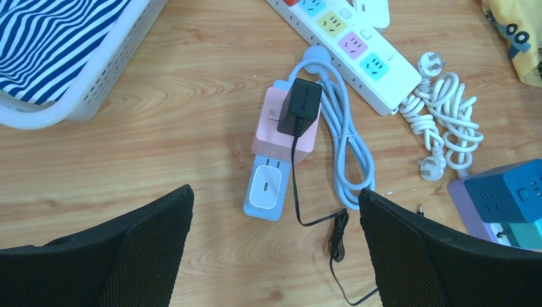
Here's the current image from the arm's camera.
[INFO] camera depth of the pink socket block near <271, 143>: 27.3 cm
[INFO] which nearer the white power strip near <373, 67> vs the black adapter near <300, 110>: The black adapter
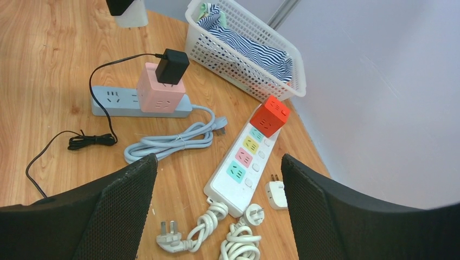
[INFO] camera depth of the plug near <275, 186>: 48.2 cm
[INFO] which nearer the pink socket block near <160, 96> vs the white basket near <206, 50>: The pink socket block
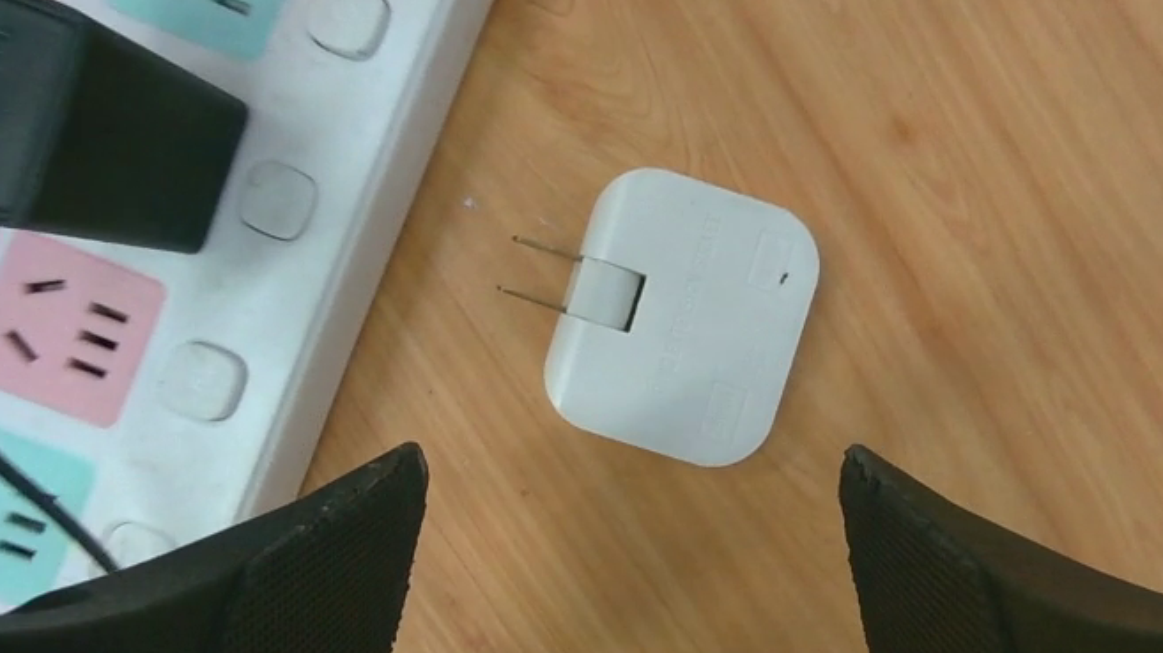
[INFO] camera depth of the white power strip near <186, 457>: 16.2 cm
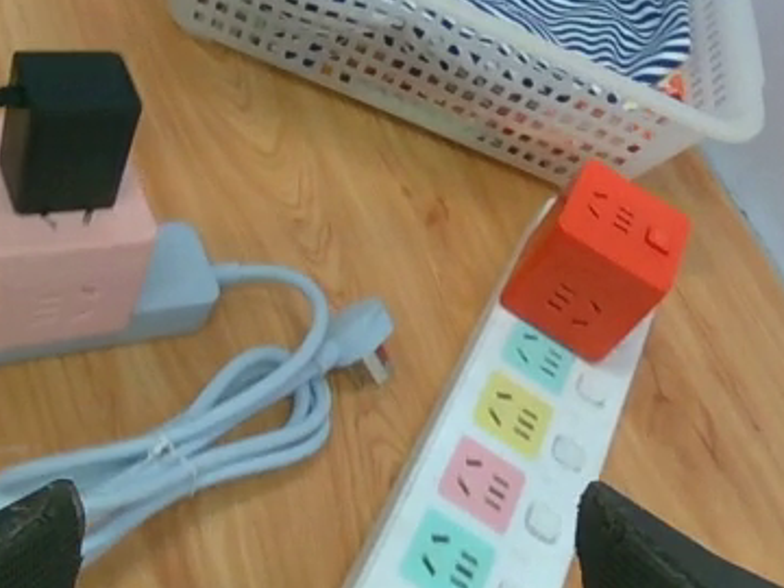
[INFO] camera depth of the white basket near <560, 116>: 49.9 cm
